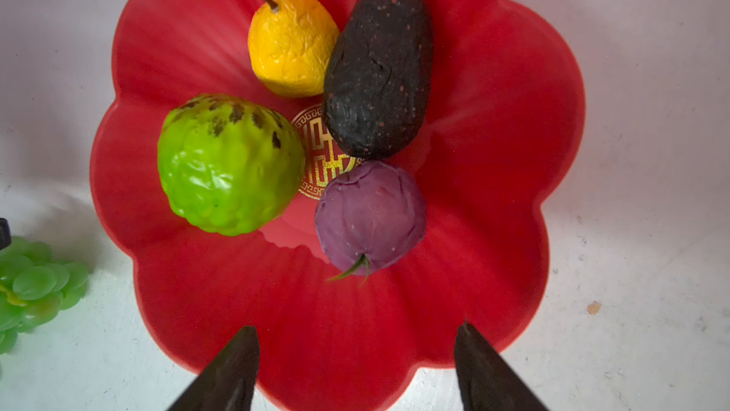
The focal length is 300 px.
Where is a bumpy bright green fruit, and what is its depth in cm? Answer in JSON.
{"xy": [229, 164], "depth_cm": 13.4}
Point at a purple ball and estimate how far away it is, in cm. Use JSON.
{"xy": [369, 215], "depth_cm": 13.7}
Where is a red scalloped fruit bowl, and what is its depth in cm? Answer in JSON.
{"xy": [500, 114], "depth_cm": 15.3}
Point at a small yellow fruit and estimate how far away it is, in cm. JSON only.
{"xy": [291, 44], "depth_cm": 14.9}
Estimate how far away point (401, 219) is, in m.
0.136
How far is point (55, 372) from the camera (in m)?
0.241
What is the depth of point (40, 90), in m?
0.247
